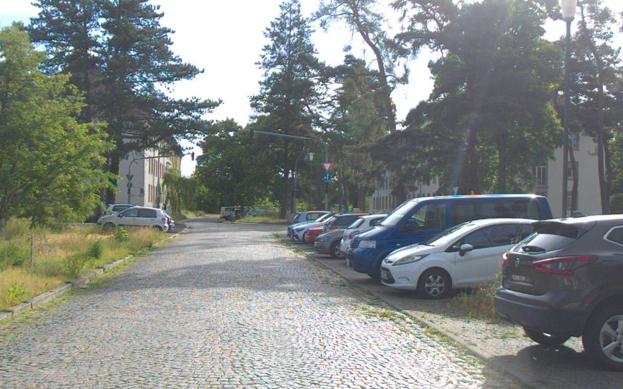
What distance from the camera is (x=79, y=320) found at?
10.1 metres

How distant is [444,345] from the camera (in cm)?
921

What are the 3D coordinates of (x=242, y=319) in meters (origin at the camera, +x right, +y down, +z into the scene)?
(-0.97, 1.67, 10.20)

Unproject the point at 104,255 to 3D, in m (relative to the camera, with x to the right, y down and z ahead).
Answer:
(-5.64, 1.59, 19.62)

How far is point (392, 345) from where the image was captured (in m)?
8.80

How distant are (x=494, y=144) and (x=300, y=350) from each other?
2010 inches

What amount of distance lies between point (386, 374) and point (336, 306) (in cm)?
538

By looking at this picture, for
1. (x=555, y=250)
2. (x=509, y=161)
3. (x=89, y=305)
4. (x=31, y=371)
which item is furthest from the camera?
(x=509, y=161)

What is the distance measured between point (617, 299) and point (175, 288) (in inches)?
333

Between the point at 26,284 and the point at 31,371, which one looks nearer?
the point at 31,371

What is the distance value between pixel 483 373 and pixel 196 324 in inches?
153

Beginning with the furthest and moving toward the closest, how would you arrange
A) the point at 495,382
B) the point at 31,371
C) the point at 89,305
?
the point at 89,305 → the point at 495,382 → the point at 31,371

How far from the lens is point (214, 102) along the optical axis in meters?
60.7

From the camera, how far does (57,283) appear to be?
13808mm

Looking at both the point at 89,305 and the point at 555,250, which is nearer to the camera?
the point at 555,250

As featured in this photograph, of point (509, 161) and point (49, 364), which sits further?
point (509, 161)

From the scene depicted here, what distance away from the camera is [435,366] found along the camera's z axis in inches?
302

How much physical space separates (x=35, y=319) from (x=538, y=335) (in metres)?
6.91

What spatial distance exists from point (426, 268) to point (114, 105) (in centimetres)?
4594

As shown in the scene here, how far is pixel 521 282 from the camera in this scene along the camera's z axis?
8757mm

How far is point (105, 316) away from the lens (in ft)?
34.2

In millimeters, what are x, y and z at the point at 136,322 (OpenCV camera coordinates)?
(-2401, 1674, 9928)

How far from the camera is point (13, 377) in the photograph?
6.54 meters
